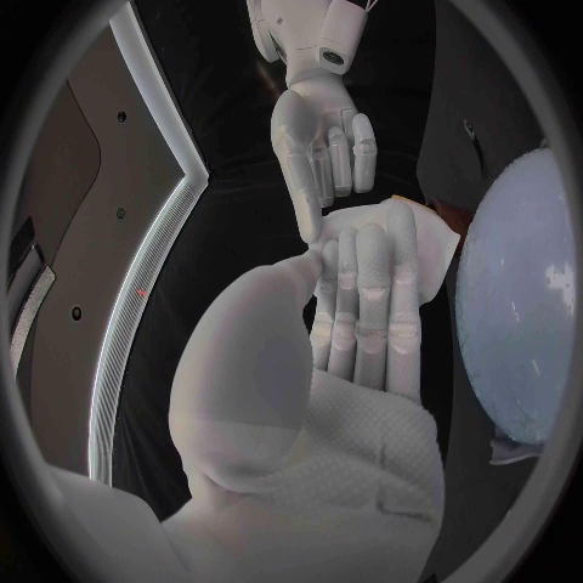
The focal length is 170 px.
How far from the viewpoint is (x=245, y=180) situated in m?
1.081

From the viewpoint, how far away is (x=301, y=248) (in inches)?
29.12

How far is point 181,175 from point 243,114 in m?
0.627

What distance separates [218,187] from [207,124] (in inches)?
16.74

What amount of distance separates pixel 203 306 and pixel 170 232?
0.680 metres

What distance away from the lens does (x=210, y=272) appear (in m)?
0.853

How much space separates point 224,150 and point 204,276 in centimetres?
85.3

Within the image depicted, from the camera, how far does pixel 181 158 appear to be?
0.958 metres

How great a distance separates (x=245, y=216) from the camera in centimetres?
93.0

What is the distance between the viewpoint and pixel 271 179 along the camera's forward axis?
99.6 cm

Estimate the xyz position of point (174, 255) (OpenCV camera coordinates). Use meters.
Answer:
(-0.885, -0.219, 1.021)

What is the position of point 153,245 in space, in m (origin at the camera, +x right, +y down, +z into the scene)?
(-1.012, -0.270, 0.919)

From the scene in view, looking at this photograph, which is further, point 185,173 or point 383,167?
point 185,173

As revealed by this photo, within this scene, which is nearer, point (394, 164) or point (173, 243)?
point (394, 164)

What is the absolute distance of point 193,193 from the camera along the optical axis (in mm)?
1142

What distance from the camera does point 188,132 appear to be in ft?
3.044

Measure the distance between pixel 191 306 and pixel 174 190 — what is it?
0.807m

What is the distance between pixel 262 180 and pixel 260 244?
46.4 cm

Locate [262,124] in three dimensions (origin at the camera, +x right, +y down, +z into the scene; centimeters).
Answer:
(-19.9, -86.9, 84.3)

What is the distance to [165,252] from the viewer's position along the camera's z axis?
3.328ft
